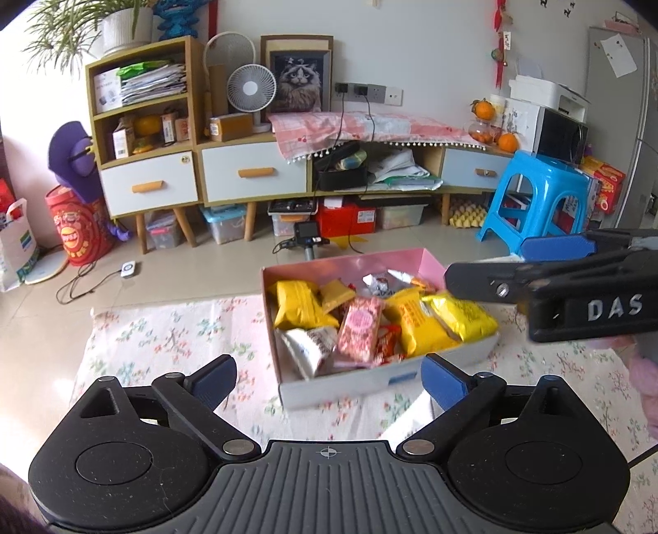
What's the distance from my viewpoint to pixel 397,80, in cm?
Roughly 112.5 cm.

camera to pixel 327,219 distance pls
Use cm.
Roughly 116.3 cm.

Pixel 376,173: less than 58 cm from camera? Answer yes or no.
No.

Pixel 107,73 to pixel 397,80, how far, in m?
Roughly 1.170 m.

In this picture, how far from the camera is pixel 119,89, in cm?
Roughly 69.0 cm.

